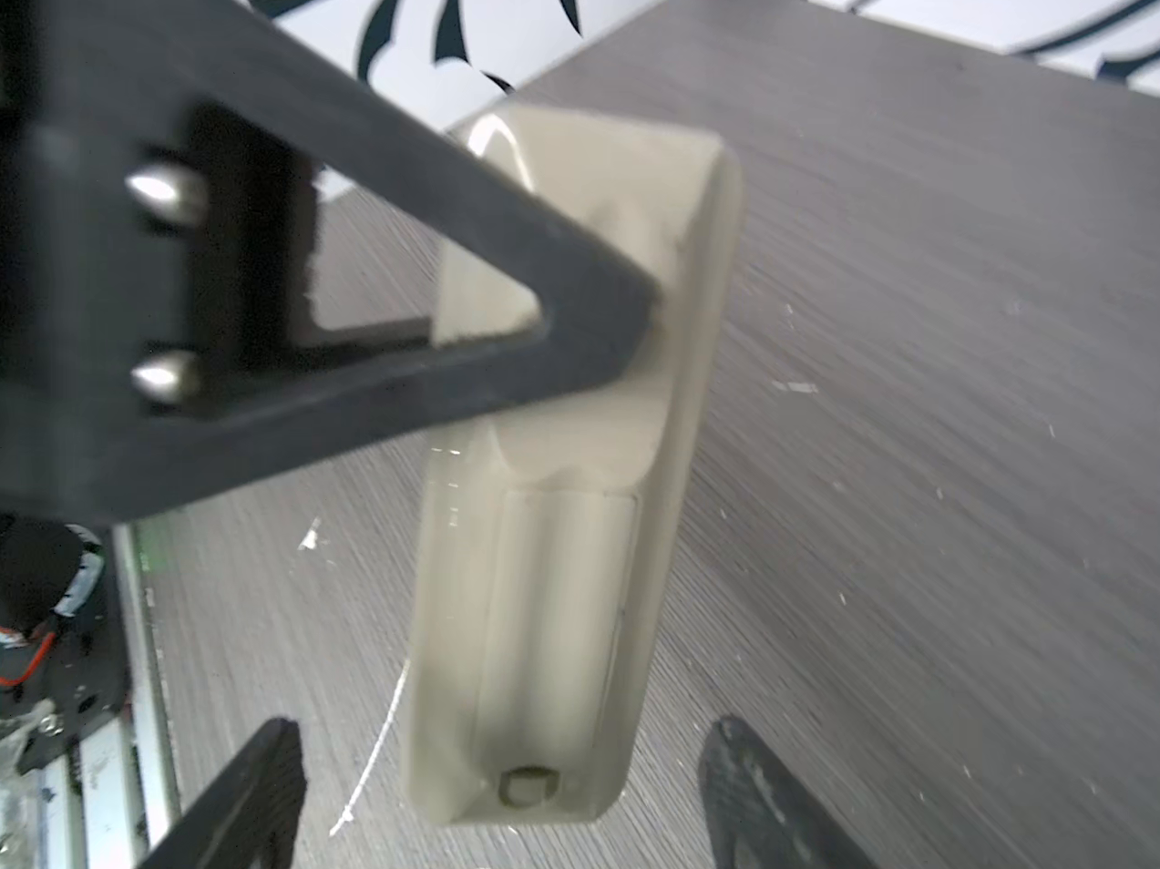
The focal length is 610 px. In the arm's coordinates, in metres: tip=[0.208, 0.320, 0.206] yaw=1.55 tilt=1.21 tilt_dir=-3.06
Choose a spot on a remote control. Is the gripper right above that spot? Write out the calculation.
Remote control: pixel (569, 506)
Going straight down, the gripper lands at: (512, 761)
Gap right in the picture ≈ 0.017 m
Gap up in the picture ≈ 0.022 m
Picture right, in the arm's axes = (cos(yaw), sin(yaw)) = (cos(1.55), sin(1.55)) = (0.021, 1.000)
Picture up, in the arm's axes = (-sin(yaw), cos(yaw)) = (-1.000, 0.021)
Move = gap right · picture right + gap up · picture up = 0.017 · (0.021, 1.000) + 0.022 · (-1.000, 0.021) = (-0.022, 0.017) m
Goal = tip + move = (0.208, 0.320) + (-0.022, 0.017) = (0.186, 0.337) m
Distance to move = √((-0.022)² + 0.017²) = 0.028 m
Lined up (within 0.02 m)? 0.028 ≥ 0.02, so no
